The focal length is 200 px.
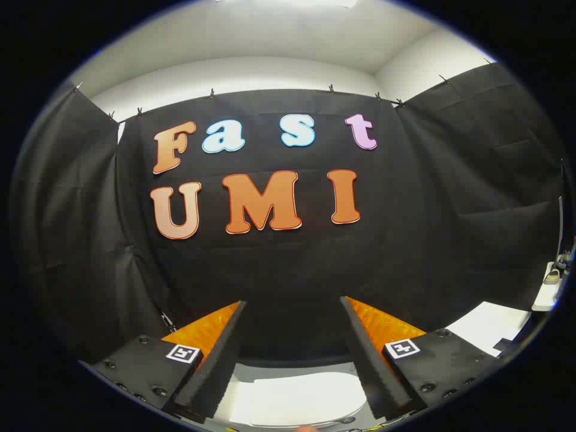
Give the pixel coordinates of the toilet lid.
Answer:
(299, 399)

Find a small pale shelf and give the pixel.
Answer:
(548, 294)

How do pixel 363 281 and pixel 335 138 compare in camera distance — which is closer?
pixel 363 281

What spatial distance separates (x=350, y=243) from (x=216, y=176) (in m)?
0.820

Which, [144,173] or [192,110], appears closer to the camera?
[144,173]

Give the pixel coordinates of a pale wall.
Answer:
(239, 72)

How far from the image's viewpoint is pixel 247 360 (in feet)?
3.099

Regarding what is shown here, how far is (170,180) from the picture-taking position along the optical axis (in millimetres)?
968

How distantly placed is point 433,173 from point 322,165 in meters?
0.795

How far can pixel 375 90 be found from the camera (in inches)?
53.52

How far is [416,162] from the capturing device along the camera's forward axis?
1117mm

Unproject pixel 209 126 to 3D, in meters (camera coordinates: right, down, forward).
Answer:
(-0.496, -0.654, 1.053)

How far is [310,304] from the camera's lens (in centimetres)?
94.7

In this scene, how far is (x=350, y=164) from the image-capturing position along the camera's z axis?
107.5 centimetres

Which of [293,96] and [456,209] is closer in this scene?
[456,209]

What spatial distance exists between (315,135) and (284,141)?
204mm

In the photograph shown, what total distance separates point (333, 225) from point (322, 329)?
696 millimetres

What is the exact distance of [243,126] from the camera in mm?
1067

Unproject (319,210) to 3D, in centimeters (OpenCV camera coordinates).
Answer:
(16.2, -3.1, 100.2)

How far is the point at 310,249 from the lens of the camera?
97.1cm
